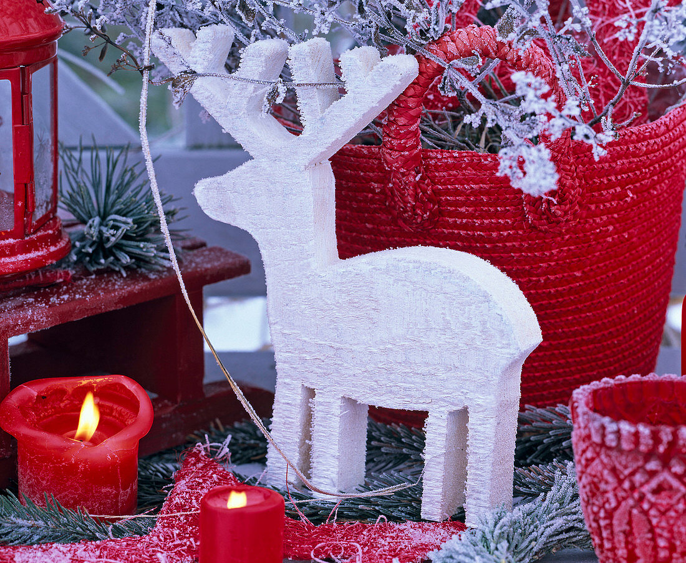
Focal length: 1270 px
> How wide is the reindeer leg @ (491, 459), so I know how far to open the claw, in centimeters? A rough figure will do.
3 cm.
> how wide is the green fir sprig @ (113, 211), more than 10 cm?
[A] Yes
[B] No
B
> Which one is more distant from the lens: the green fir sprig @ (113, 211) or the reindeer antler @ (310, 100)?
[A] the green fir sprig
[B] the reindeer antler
A
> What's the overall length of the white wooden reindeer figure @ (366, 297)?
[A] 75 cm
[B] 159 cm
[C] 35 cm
C
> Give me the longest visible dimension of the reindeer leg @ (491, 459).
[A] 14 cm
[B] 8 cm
B
